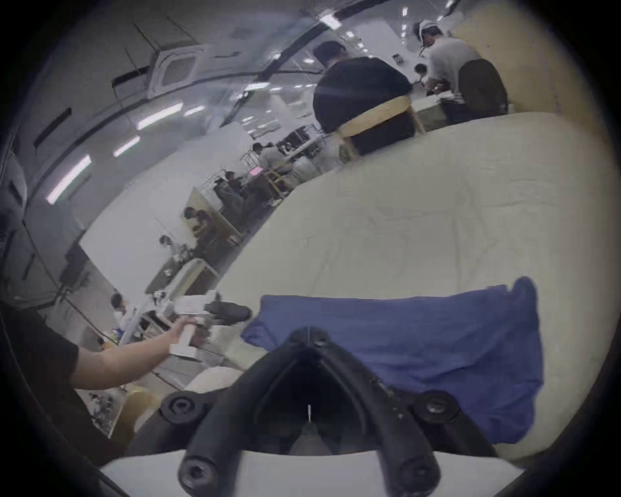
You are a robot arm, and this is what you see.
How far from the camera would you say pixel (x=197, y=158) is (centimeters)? 436 cm
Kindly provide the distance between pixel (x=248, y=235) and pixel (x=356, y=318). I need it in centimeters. 346 cm
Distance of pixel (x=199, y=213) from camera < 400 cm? yes
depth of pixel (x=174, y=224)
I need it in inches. 152 in
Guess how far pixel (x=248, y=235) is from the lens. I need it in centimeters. 349 cm
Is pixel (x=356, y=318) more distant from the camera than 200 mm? yes
